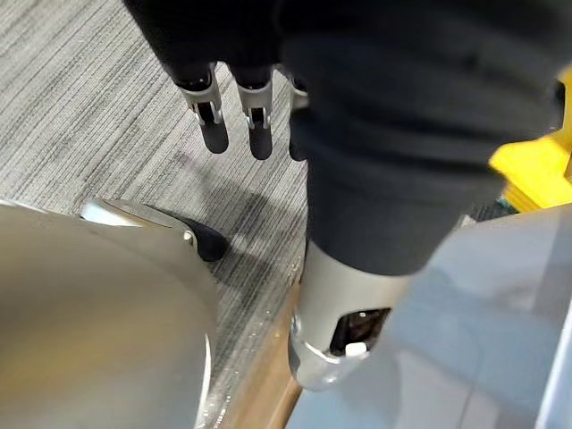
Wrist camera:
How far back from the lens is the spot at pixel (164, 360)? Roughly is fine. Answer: 13 cm
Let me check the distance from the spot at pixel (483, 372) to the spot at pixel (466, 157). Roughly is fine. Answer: 21 cm
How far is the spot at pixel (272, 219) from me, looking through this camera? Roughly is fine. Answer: 55 cm
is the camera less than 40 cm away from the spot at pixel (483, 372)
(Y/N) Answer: Y
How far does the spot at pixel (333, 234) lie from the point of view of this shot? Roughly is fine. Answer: 8 cm
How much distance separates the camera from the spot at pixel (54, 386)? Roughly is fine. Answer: 9 cm
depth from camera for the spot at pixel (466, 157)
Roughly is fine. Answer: 6 cm
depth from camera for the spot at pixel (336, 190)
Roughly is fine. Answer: 7 cm
